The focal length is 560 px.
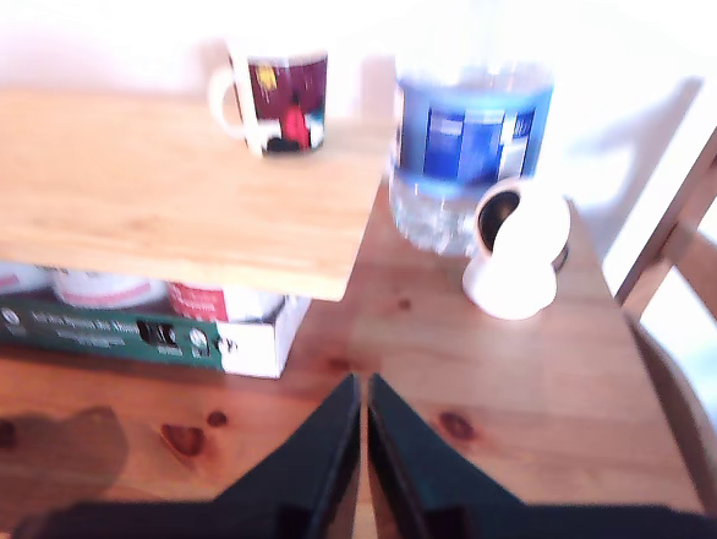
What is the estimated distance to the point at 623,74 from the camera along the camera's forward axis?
0.628 meters

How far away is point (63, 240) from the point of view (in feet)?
1.217

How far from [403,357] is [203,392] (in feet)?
0.551

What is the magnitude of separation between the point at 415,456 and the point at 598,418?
39.2 cm

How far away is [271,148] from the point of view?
47.6 centimetres

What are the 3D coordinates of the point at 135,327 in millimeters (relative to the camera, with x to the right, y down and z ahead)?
(-180, 47, 448)

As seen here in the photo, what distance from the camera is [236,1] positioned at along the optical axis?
64.6 centimetres

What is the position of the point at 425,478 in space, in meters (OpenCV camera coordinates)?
(0.010, 0.032, 0.084)

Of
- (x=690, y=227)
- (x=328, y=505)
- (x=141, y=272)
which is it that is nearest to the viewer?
(x=328, y=505)

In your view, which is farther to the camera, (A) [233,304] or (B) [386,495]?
(A) [233,304]

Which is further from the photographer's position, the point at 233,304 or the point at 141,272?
the point at 233,304

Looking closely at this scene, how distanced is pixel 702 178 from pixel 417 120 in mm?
335

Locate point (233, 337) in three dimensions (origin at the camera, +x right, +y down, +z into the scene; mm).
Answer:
(-98, 53, 436)

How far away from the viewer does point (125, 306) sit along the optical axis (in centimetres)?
44.5

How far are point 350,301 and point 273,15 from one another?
355 mm

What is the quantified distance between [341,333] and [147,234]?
0.198 metres

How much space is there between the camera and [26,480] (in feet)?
1.238

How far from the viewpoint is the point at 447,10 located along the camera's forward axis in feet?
2.024

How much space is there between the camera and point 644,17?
0.590 meters

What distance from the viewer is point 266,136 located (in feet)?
1.539

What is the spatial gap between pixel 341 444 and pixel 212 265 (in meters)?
0.272

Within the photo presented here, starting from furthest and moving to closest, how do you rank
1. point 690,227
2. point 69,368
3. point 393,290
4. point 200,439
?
point 690,227 → point 393,290 → point 69,368 → point 200,439

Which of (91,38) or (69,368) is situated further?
(91,38)
